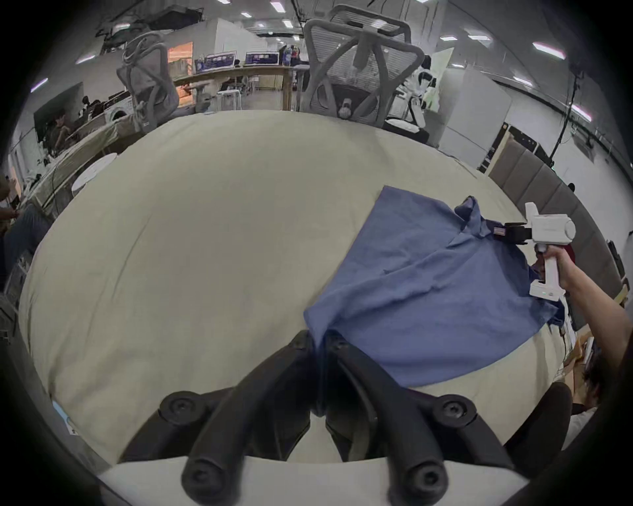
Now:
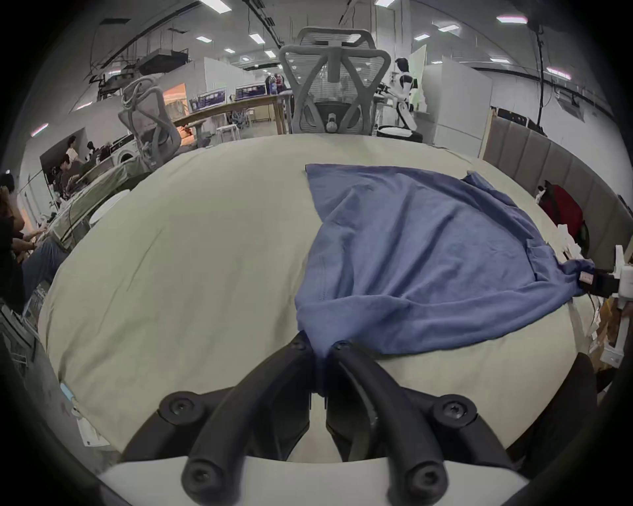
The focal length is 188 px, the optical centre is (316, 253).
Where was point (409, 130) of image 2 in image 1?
[417, 127]
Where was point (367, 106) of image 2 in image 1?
[386, 98]
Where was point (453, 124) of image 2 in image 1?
[462, 130]
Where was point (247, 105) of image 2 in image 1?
[255, 72]
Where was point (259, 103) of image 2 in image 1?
[269, 72]
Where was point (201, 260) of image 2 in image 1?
[199, 278]
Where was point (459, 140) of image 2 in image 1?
[465, 147]
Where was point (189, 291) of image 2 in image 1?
[189, 320]
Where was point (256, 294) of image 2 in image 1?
[270, 334]
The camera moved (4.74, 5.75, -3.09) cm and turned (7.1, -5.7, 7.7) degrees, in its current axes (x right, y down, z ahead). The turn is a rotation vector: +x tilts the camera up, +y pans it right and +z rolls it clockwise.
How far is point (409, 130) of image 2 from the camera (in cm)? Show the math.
Same point in image 1: (417, 127)
Lens distortion: too large to triangulate
Depth: about 225.5 cm
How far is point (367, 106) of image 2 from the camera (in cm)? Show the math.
Same point in image 1: (386, 98)
Lens distortion: too large to triangulate
Depth: about 79.7 cm
